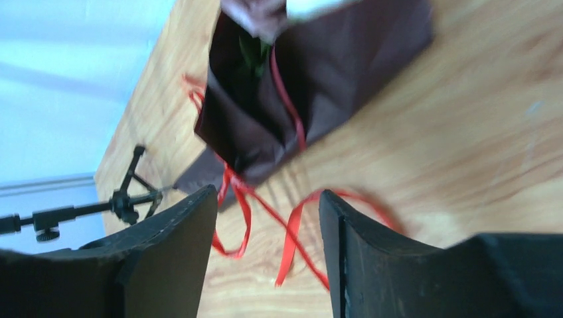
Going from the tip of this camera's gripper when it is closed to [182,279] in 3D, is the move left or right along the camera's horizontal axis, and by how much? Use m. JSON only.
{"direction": "left", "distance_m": 0.026}

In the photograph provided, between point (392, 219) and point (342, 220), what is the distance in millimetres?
99

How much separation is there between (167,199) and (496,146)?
0.413 m

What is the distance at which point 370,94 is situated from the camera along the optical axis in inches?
6.73

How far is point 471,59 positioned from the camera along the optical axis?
14.0 centimetres

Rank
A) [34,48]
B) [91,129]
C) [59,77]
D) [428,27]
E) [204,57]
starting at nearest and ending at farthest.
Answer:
[428,27] < [204,57] < [34,48] < [59,77] < [91,129]

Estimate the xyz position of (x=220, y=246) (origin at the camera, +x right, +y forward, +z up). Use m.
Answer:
(-0.068, 0.329, -0.103)

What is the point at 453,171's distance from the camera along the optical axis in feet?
0.493

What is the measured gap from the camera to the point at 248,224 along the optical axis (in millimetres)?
278

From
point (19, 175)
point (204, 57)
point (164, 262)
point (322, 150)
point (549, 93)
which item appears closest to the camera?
point (164, 262)

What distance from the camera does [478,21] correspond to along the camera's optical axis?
137 mm

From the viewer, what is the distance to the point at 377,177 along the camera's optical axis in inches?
7.19

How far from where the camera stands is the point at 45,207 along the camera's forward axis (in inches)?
30.35

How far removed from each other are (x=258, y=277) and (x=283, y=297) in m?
0.035

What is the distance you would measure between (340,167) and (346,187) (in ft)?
0.049

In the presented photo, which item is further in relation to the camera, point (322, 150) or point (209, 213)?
point (322, 150)

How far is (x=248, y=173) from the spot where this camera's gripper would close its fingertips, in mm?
83

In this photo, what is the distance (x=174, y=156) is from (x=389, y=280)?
38.8 centimetres

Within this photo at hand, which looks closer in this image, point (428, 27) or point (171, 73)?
point (428, 27)

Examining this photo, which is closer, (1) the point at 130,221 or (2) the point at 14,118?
(1) the point at 130,221

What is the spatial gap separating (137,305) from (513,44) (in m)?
0.176

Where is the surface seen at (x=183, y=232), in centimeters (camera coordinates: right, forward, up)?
(-3.2, 9.6, -2.5)

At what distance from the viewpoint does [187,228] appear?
100mm

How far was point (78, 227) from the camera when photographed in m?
0.799

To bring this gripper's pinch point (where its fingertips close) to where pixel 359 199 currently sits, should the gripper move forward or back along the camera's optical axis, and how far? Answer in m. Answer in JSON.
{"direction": "forward", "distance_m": 0.043}

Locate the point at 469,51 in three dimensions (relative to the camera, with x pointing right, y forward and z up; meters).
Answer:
(0.095, 0.140, 0.053)

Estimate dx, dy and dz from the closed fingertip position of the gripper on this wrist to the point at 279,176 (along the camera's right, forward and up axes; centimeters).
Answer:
(0.7, 9.9, 0.1)
